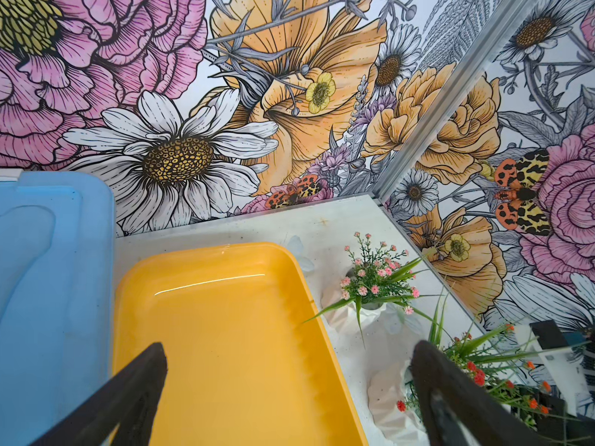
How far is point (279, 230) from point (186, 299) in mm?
226

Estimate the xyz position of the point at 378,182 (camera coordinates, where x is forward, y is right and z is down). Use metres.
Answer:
(0.749, 0.241, -0.114)

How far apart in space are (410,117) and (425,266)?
1.110ft

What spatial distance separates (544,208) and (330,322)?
1.528 ft

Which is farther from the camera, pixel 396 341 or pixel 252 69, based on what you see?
pixel 396 341

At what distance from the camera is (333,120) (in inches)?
19.05

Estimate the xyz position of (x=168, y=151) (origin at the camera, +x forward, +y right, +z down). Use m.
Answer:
(0.369, -0.194, -0.102)

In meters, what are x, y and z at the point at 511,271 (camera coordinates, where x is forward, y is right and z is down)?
(0.556, 0.465, 0.098)

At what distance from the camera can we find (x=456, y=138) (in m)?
0.594

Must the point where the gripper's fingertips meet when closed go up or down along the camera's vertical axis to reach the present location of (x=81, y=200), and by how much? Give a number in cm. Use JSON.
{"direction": "up", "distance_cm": 6.8}

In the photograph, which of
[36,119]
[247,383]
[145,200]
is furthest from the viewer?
[145,200]

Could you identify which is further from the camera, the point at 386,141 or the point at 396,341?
the point at 386,141

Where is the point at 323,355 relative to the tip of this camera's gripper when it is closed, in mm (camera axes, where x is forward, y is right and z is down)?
(253, 37, 122)

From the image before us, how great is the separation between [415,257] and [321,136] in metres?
0.366

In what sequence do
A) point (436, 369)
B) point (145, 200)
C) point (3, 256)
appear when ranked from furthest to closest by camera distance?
point (145, 200), point (3, 256), point (436, 369)

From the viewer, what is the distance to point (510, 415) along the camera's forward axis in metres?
0.066

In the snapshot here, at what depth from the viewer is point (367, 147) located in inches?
23.60

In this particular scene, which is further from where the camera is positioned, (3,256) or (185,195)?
(185,195)

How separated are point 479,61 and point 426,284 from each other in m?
0.459

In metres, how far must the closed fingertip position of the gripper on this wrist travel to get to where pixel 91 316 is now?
0.175

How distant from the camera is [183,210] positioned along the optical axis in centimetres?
46.7

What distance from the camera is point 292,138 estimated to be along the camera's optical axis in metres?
0.467

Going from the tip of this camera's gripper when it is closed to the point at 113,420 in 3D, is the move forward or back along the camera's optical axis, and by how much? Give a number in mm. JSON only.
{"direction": "back", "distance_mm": 31}

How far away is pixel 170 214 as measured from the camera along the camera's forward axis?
459 millimetres

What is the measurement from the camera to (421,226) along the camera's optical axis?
27.82 inches

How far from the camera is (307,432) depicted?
1.110 feet

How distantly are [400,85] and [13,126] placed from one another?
593 millimetres
